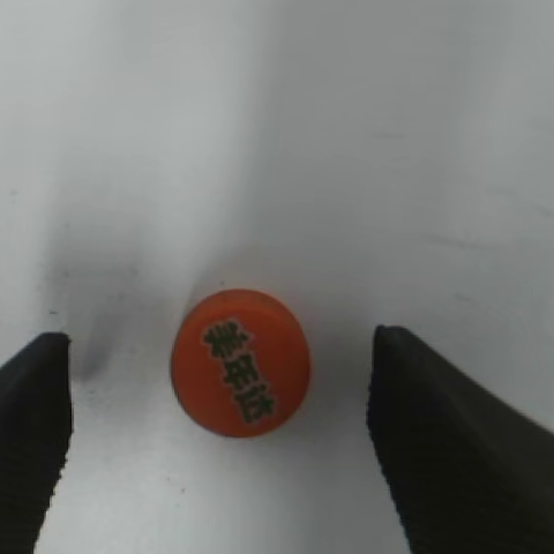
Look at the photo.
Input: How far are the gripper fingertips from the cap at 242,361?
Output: about 0.013 metres
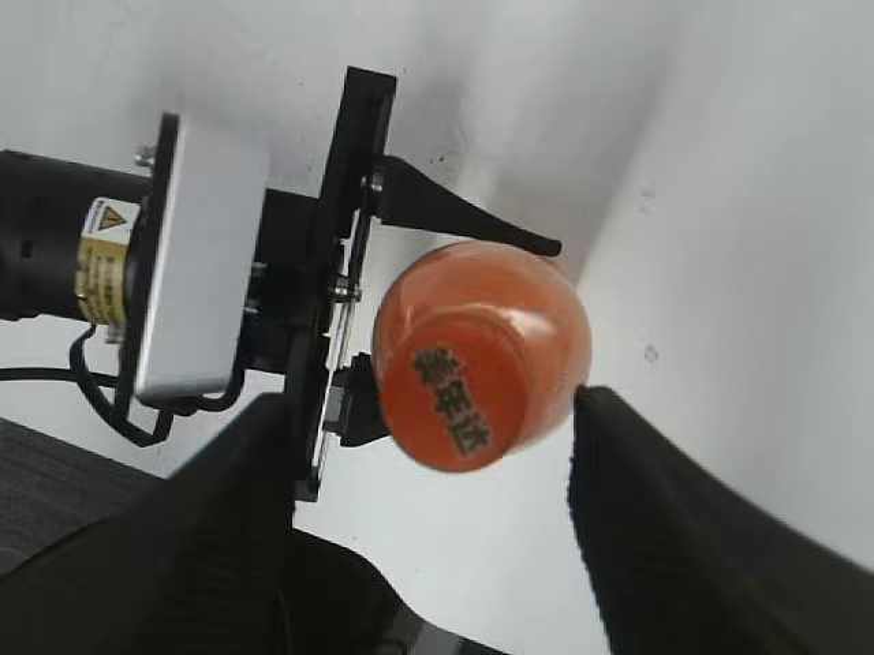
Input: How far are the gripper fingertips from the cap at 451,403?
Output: about 0.009 metres
